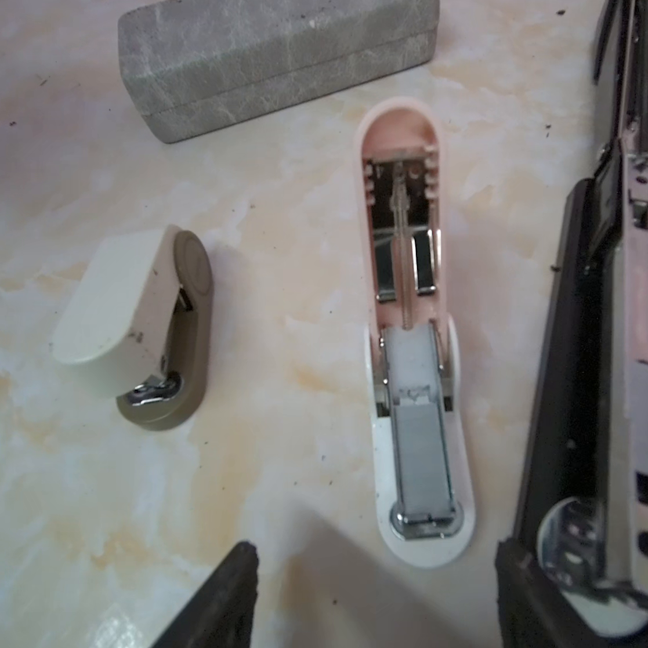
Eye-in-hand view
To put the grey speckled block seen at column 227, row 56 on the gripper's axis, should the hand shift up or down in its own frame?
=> Up
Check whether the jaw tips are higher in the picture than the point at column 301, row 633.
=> Yes
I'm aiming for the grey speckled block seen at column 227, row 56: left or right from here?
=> Left
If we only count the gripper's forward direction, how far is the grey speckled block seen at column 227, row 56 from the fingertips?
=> 0.157m
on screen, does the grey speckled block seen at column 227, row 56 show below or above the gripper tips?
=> Above
